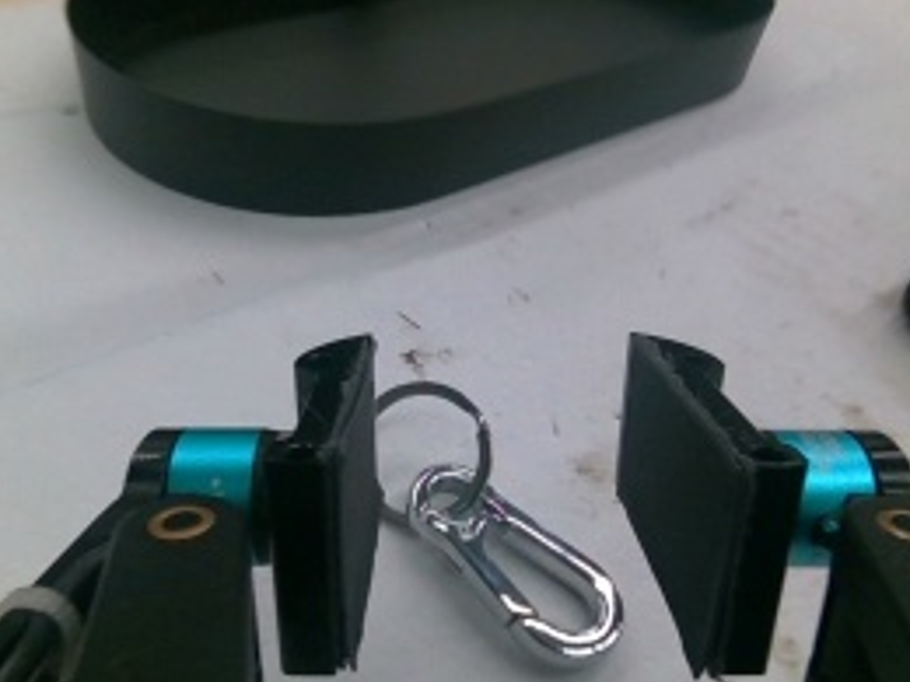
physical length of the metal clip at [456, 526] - 4.9cm
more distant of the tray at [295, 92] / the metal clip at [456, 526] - the tray
